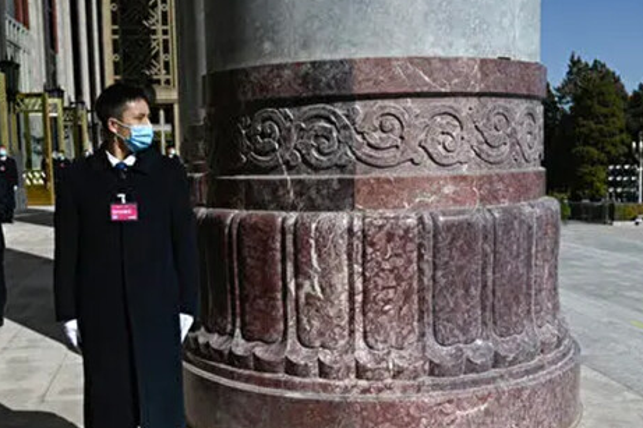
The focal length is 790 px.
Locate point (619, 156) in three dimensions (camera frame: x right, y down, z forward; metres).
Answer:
(18.44, -3.52, 49.12)

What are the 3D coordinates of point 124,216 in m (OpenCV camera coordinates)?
(-0.82, 0.01, 3.31)

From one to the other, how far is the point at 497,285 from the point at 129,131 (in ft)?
7.22

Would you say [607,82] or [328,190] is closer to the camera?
[328,190]

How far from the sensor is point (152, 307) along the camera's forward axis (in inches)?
132

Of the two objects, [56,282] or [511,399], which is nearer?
[56,282]

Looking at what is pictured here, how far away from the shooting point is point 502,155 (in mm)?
4496

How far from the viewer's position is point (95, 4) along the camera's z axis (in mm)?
46601

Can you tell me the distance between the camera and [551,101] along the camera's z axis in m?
61.9

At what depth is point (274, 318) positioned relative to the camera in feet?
14.3

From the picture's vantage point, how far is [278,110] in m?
4.39

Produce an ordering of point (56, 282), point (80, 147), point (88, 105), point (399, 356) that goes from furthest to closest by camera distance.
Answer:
point (88, 105) → point (80, 147) → point (399, 356) → point (56, 282)

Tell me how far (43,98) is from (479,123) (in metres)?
21.4

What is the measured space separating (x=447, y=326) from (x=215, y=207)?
5.12ft

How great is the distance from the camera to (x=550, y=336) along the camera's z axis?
4647 millimetres

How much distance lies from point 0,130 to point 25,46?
8.23m

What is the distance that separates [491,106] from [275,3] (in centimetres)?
134

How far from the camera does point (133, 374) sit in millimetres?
3332

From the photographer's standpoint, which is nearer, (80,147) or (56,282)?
(56,282)

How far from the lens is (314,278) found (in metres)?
4.26

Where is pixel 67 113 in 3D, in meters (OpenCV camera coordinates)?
(-10.64, -4.20, 33.16)

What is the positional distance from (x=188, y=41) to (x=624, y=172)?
155 ft

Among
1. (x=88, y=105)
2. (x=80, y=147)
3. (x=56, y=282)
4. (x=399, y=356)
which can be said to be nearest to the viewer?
(x=56, y=282)
